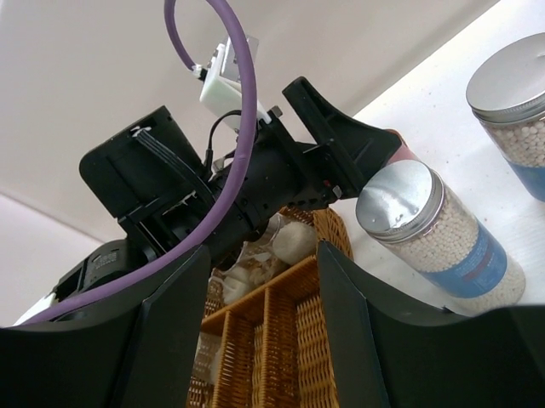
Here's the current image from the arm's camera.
What's the approach distance from the fingertips to the brown wicker divided tray at (275, 365)? Round it. -> It's 2 cm.
